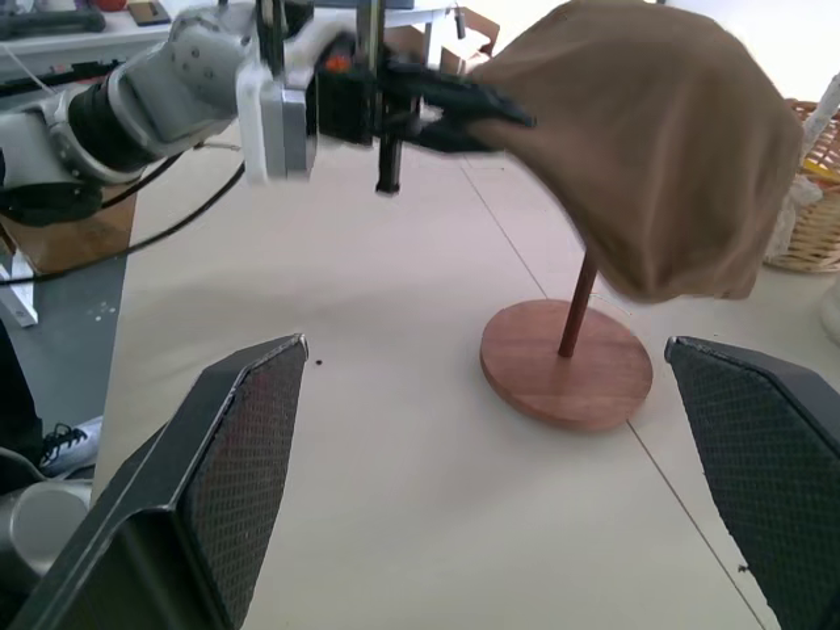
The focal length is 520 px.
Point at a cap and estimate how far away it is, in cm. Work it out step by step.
Position in the image: (656, 146)
Edges: (569, 220), (750, 54)
Apparent size = sqrt((750 - 569)**2 + (220 - 54)**2) = 246 px
Actual size ~ 13.1 cm
Distance = focal length * actual size / apparent size = 520 * 13.1 / 246 = 27.7 cm
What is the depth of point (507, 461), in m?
0.367
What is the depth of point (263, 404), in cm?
7.8
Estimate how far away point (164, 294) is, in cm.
47.1
